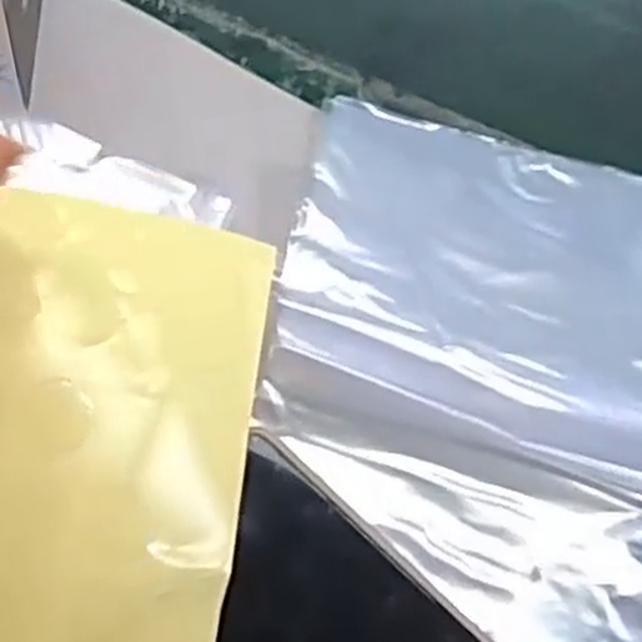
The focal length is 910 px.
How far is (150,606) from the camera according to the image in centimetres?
35.6

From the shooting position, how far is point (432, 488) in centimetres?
41.4

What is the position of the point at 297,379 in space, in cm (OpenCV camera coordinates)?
(-1.2, 2.3, 40.2)

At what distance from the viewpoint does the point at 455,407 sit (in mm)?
413

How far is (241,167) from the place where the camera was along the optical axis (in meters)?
0.416

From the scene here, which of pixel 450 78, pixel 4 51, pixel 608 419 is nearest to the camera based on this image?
pixel 4 51

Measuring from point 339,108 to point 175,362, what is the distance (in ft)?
0.490

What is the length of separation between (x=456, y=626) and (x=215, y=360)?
0.134m

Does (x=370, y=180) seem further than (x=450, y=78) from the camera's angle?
No

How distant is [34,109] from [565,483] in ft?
0.915

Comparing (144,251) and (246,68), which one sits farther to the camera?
(246,68)

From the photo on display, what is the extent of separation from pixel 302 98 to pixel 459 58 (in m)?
0.097

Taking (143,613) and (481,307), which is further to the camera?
(481,307)

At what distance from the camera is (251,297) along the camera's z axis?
1.218 feet

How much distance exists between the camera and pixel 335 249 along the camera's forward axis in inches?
16.50

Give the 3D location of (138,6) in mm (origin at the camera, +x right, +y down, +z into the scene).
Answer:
(-87, -152, 420)

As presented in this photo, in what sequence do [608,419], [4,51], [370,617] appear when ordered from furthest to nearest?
[608,419] > [370,617] > [4,51]

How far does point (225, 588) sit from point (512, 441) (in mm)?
136

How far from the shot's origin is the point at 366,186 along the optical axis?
42.7 centimetres

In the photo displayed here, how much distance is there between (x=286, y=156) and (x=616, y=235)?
15.3 centimetres

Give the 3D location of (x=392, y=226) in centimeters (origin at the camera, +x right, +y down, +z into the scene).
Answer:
(3.1, -4.5, 42.8)

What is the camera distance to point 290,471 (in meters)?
0.376

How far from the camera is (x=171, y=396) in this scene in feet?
1.193
